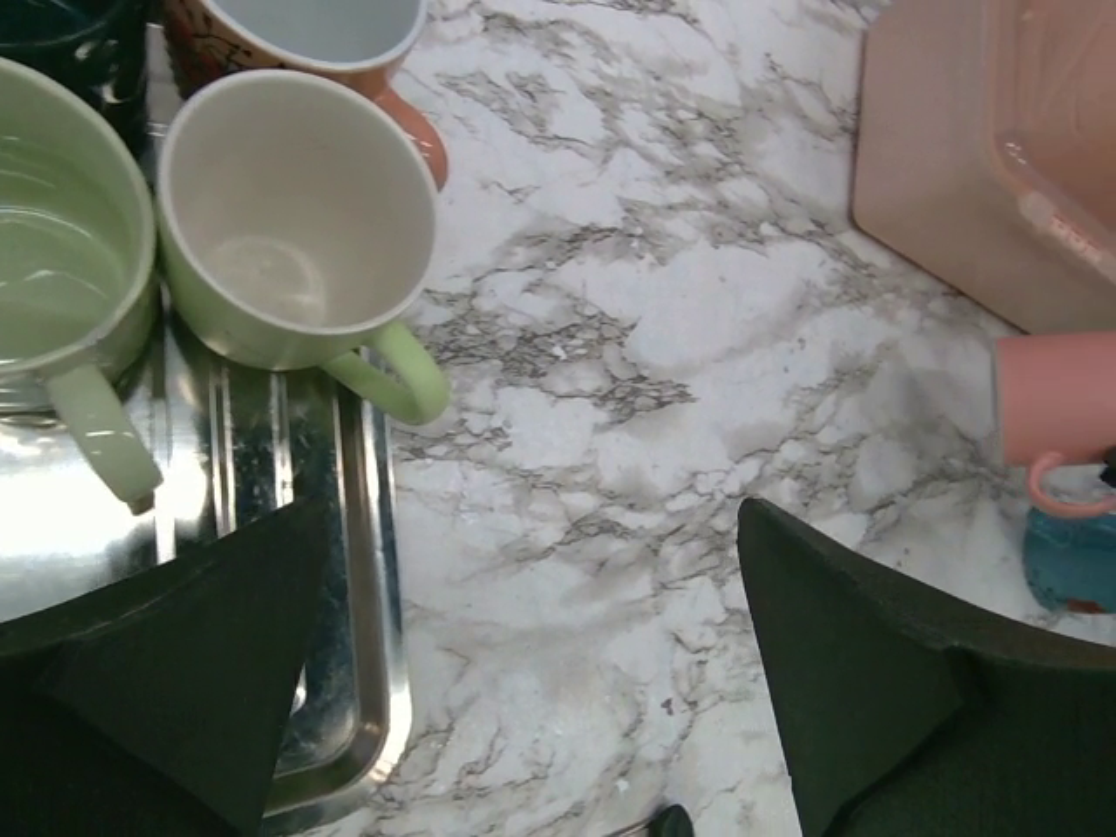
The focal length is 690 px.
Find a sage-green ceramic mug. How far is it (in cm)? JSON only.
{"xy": [300, 199], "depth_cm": 25.6}
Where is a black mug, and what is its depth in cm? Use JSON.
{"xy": [88, 44], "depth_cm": 20.1}
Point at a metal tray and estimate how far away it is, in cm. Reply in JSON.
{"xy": [241, 440], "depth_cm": 27.8}
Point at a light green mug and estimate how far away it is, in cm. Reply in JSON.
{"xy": [79, 295], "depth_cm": 25.6}
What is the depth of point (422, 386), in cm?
22.8
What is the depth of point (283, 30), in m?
0.23
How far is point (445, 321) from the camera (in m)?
0.33
